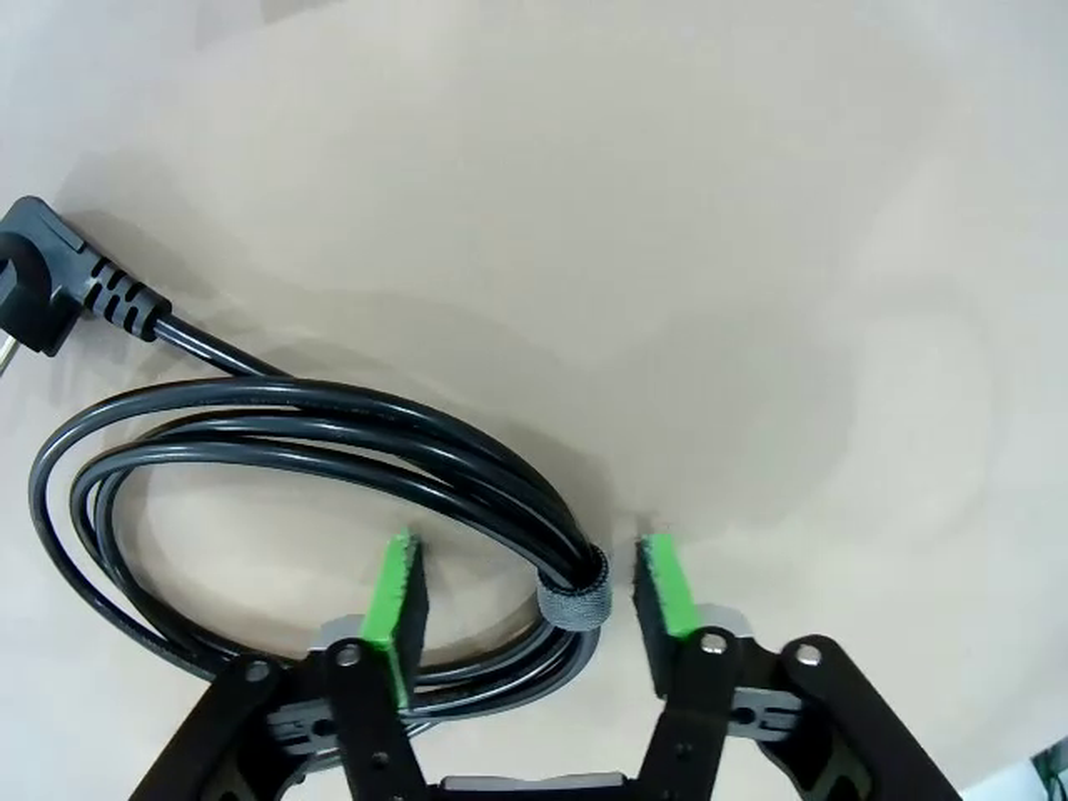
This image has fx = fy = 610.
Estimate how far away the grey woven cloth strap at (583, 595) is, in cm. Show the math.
Real size ~ 1.8 cm
Edge pixels: (539, 609), (611, 587)
Size in the image = sqrt((611 - 539)**2 + (609 - 587)**2) = 75 px
Distance from the camera = focal length * real size / size in the image = 610 * 1.8 / 75 = 14.6 cm
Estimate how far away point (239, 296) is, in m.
0.132
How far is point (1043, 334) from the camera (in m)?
0.137
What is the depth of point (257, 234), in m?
0.127
